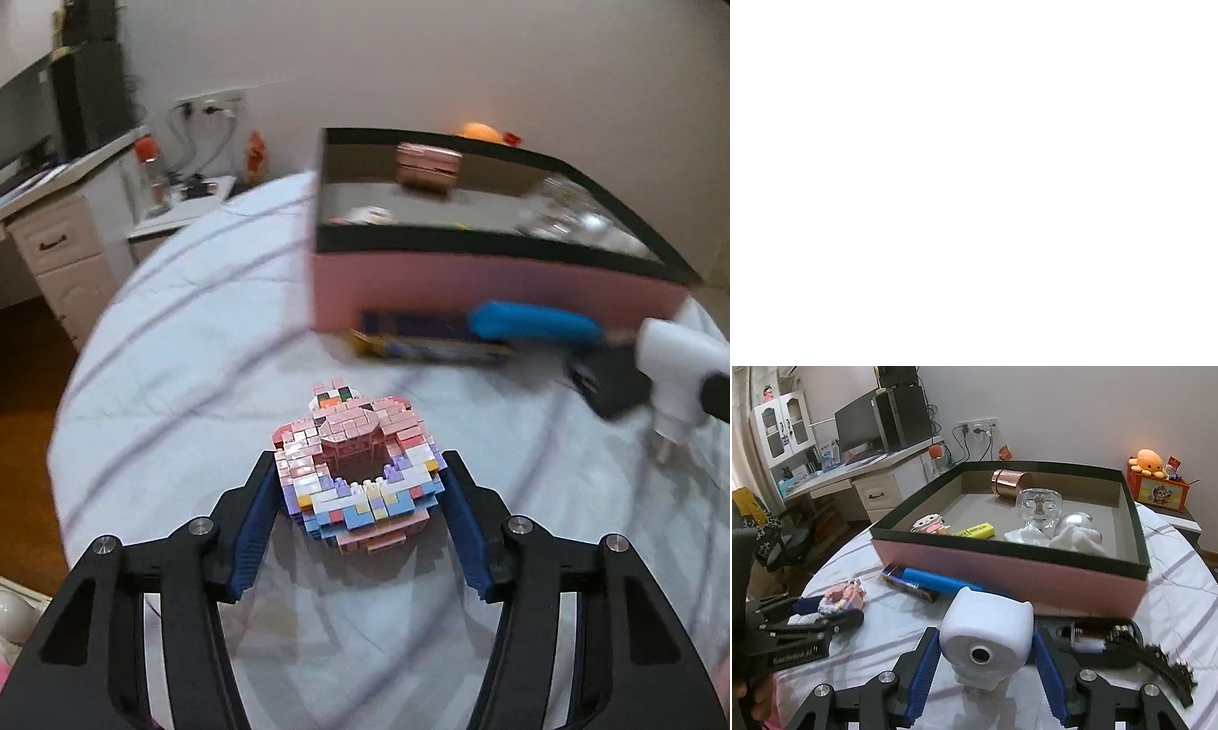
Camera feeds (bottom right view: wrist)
the copper tin located at (1010, 482) physical width: 0.058 m
dist the blue tube located at (938, 581) to the copper tin located at (1010, 482): 0.202 m
viewer distance to the blue tube located at (938, 581): 0.188 m
